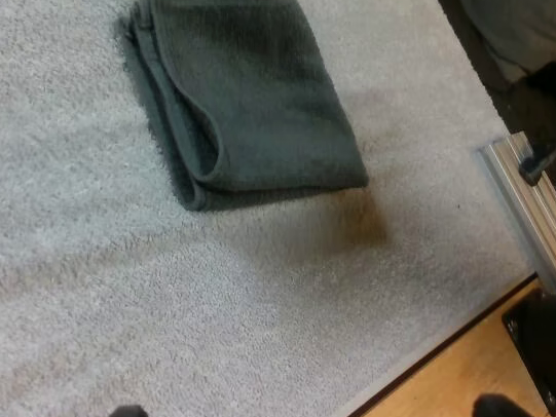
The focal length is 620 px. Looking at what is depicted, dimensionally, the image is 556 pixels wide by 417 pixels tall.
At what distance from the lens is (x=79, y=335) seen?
288mm

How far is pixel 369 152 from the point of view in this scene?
0.462m

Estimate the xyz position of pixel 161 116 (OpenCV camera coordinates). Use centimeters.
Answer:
(-6.5, -5.2, 35.4)

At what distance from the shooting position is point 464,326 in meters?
0.475

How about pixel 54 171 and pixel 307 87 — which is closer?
pixel 54 171

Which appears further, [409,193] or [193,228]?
[409,193]

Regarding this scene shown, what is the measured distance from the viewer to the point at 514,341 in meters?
0.512

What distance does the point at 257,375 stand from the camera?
34.0 cm

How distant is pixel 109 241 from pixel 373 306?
186mm

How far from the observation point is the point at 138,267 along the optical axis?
0.316m

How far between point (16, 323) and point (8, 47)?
0.440 ft

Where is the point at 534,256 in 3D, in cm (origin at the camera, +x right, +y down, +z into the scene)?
(24.1, 4.5, 58.8)

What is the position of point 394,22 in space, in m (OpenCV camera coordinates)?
(0.099, -0.160, 0.536)

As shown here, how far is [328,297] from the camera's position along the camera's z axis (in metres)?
0.391

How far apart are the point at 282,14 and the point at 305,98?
60mm

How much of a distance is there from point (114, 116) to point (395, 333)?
0.752 ft

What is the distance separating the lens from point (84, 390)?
282 mm

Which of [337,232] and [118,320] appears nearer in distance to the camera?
[118,320]

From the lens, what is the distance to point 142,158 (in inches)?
13.25

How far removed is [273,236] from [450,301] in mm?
171

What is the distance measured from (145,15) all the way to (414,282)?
256 mm
